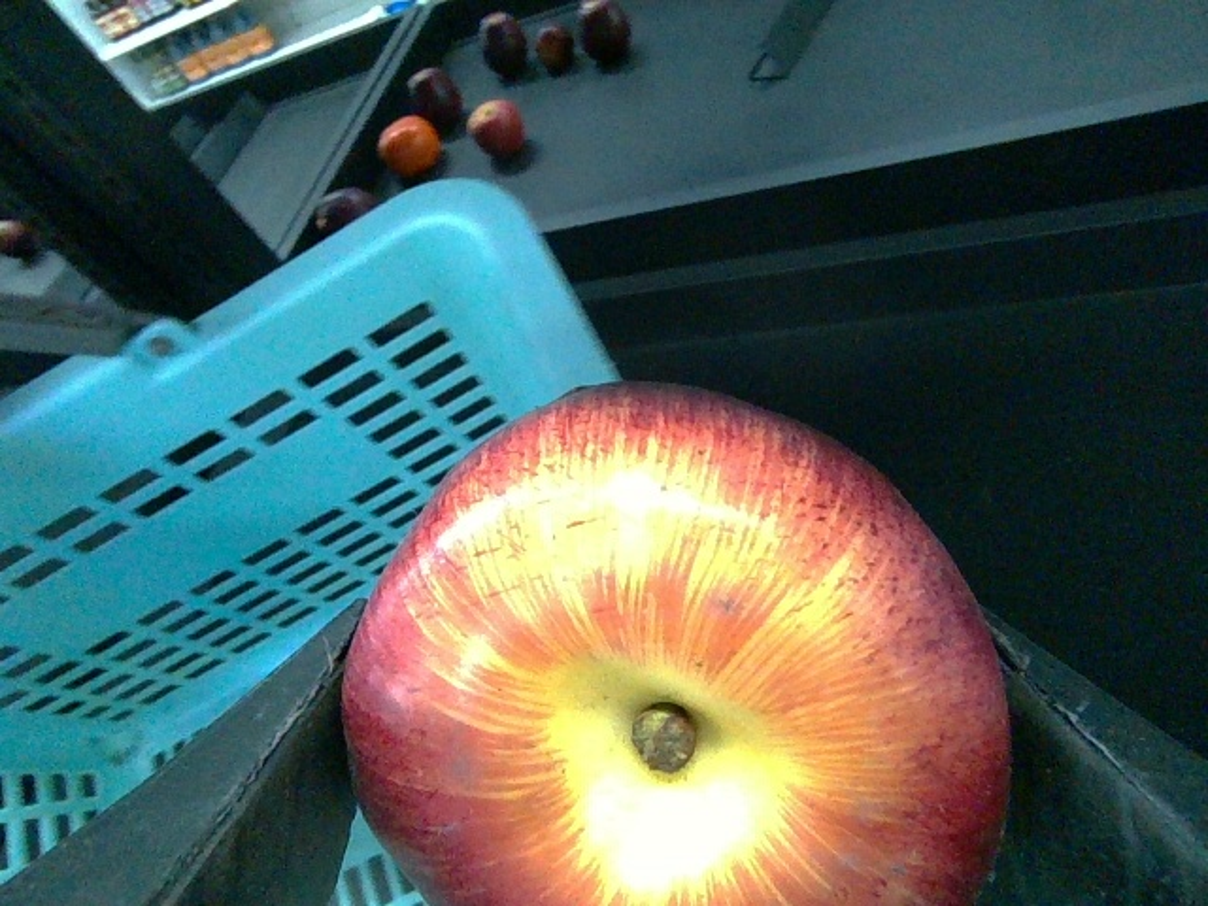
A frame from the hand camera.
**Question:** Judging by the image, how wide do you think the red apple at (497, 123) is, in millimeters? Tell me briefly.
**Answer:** The physical width of the red apple at (497, 123) comes out to 73 mm.

